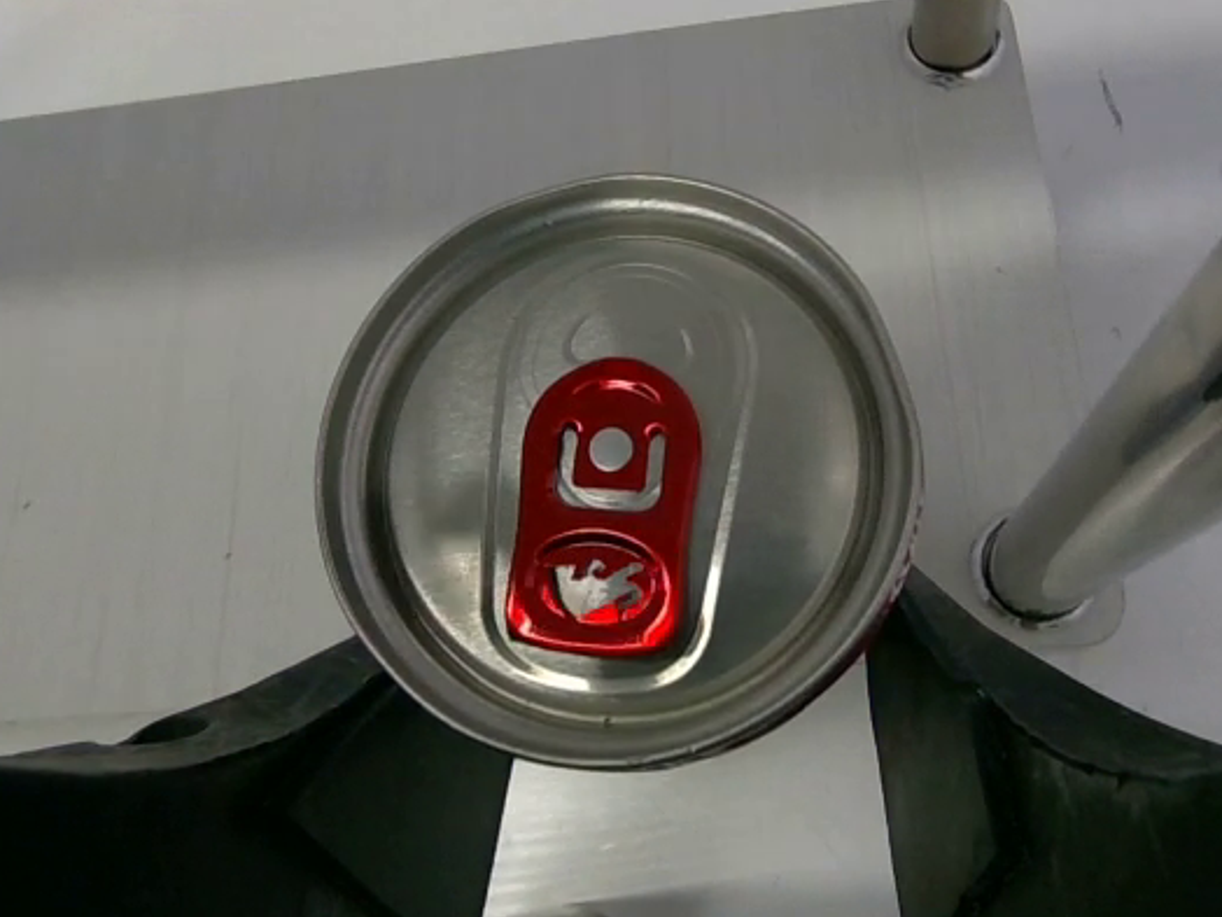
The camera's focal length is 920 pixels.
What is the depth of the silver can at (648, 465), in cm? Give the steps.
Actual size ≈ 5.3 cm
Endpoints: (332, 571), (903, 381)
Apparent size = √((903 − 332)² + (571 − 381)²) = 602 px
Depth = focal length × actual size / apparent size = 920 × 5.3 / 602 = 8.1 cm
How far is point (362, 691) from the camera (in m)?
0.086
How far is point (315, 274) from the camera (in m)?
0.271
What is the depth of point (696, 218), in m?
0.085
